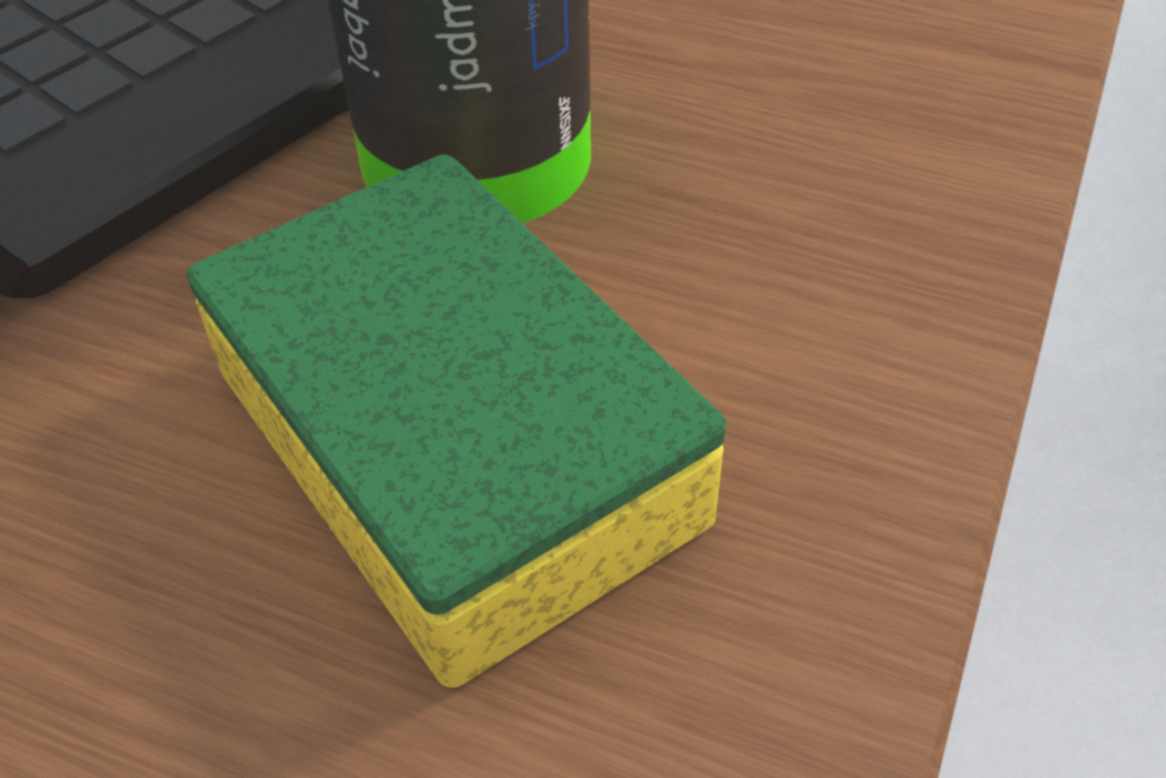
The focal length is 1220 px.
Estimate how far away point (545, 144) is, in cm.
26.8
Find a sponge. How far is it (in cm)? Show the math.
Pixel: (460, 410)
Edges: (308, 497), (596, 293)
Span in the image = √((596 - 308)² + (497 - 293)²) = 353 px
Actual span ≈ 6.4 cm
Distance from the camera = focal length × actual span / span in the image = 1220 × 6.4 / 353 = 22.1 cm
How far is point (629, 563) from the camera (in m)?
0.21
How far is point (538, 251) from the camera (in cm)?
23.0
